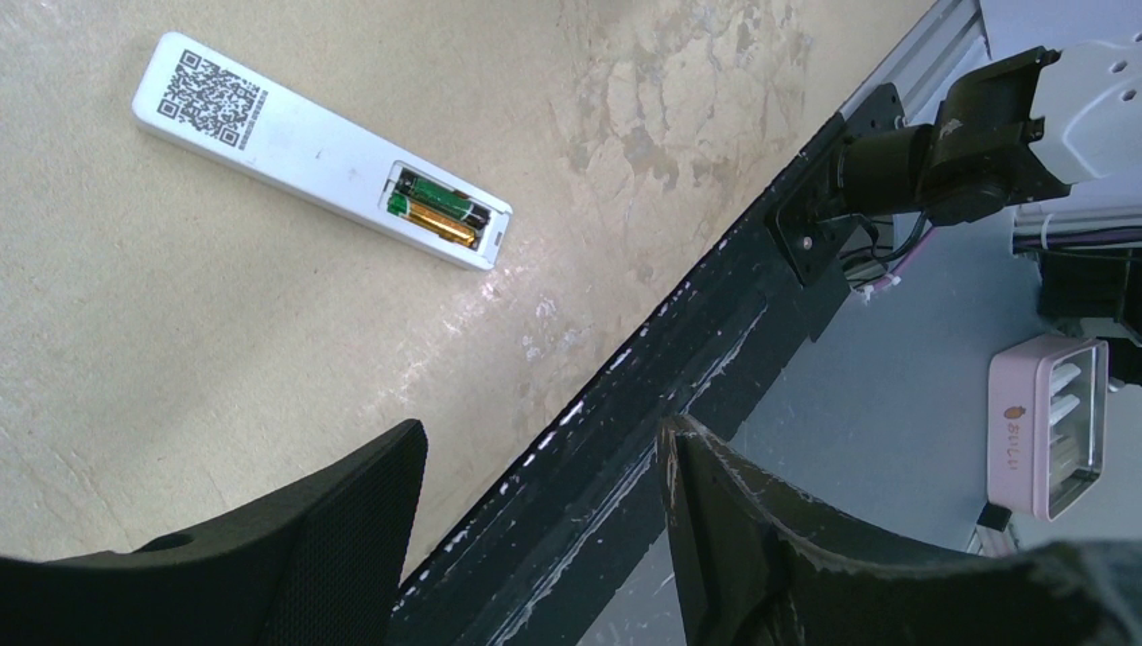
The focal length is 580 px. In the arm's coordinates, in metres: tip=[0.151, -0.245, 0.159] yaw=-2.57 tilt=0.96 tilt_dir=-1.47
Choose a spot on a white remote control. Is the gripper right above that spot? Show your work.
White remote control: at (208, 104)
Spot straight below the gripper: (387, 371)
Offset right in the image ≈ -0.073 m
Offset up in the image ≈ 0.103 m
Image right, in the arm's axes = (cos(yaw), sin(yaw)) = (cos(-2.57), sin(-2.57)) = (-0.841, -0.541)
Image up, in the arm's axes = (-sin(yaw), cos(yaw)) = (0.541, -0.841)
Move = offset right × image right + offset up × image up = -0.073 × (-0.841, -0.541) + 0.103 × (0.541, -0.841) = (0.117, -0.047) m
Target = tip + move = (0.151, -0.245) + (0.117, -0.047) = (0.268, -0.292) m
Length of the move = √(0.117² + (-0.047)²) = 0.126 m
Lined up (within 0.02 m)? 0.126 ≥ 0.02, so no
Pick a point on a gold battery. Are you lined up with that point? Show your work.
Gold battery: at (438, 222)
Spot straight below the gripper: (387, 371)
Offset right in the image ≈ 0.017 m
Offset up in the image ≈ 0.069 m
Image right, in the arm's axes = (cos(yaw), sin(yaw)) = (cos(-2.57), sin(-2.57)) = (-0.841, -0.541)
Image up, in the arm's axes = (-sin(yaw), cos(yaw)) = (0.541, -0.841)
Move = offset right × image right + offset up × image up = 0.017 × (-0.841, -0.541) + 0.069 × (0.541, -0.841) = (0.023, -0.067) m
Target = tip + move = (0.151, -0.245) + (0.023, -0.067) = (0.174, -0.312) m
Length of the move = √(0.023² + (-0.067)²) = 0.071 m
Lined up (within 0.02 m)? 0.071 ≥ 0.02, so no
